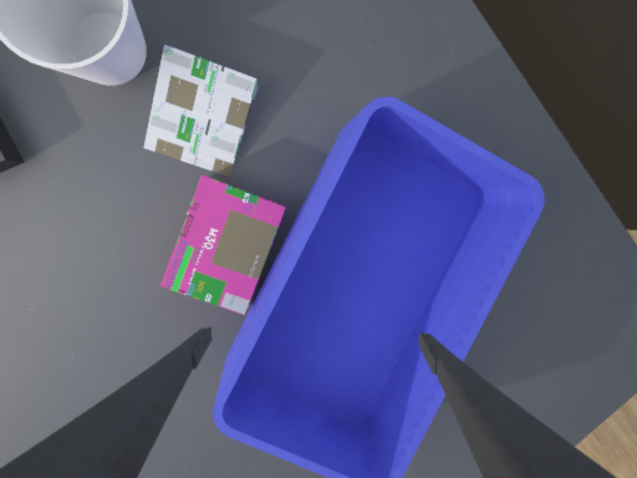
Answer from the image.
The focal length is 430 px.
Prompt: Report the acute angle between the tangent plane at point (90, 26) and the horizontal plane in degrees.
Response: 0 degrees.

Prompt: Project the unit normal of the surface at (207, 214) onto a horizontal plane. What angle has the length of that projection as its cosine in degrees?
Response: 90 degrees.

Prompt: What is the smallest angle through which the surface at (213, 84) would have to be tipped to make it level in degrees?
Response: 19 degrees.

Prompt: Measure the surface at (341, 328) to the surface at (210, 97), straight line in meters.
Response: 0.247 meters.

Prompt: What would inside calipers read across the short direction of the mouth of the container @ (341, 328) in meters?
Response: 0.149 meters.

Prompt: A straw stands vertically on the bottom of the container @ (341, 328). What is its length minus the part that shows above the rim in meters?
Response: 0.092 meters.

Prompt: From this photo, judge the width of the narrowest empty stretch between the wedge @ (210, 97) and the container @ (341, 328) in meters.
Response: 0.074 meters.

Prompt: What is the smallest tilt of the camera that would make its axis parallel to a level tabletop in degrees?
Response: 81 degrees.

